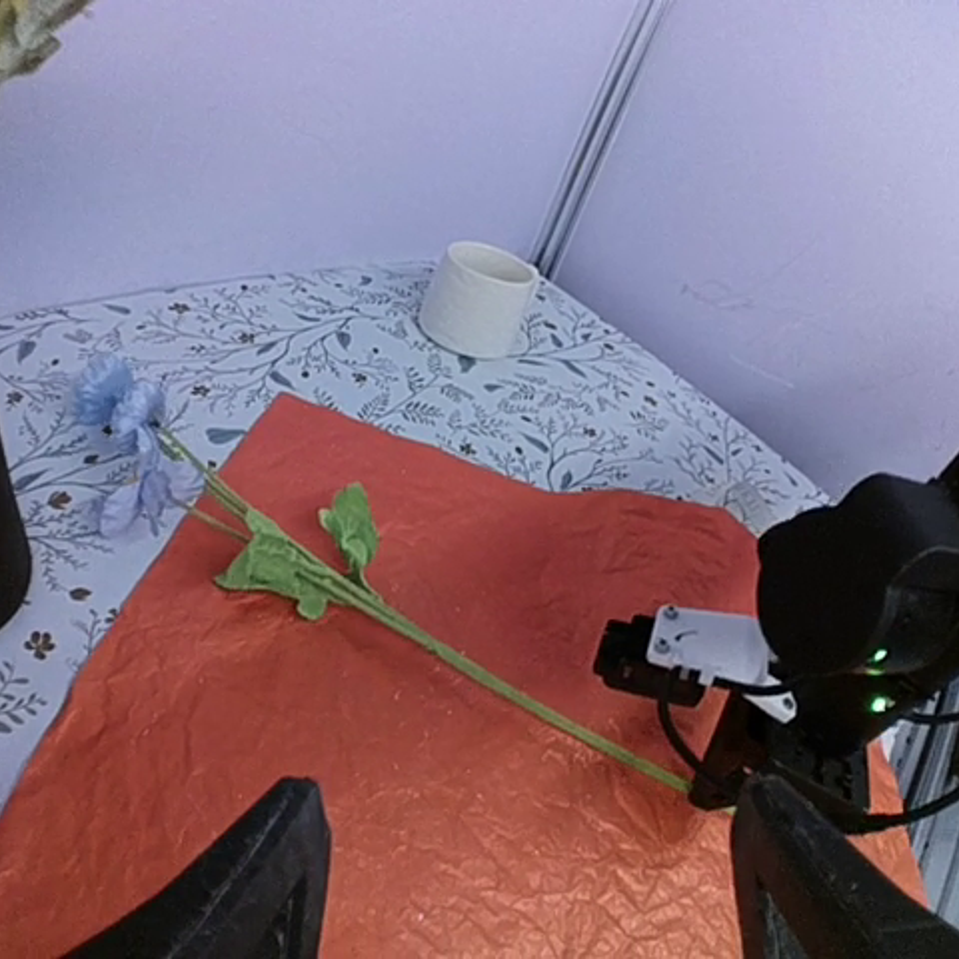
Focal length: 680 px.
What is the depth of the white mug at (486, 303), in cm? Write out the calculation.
True size ≈ 9.1 cm
Endpoints: (432, 283), (522, 317)
Size in pixels = √((522 - 432)² + (317 - 283)²) = 96 px
Depth = focal length · true size / size in pixels = 680 · 9.1 / 96 = 64.5 cm
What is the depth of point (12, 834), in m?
0.21
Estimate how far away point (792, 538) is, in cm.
22.4
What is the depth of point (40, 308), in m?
0.47
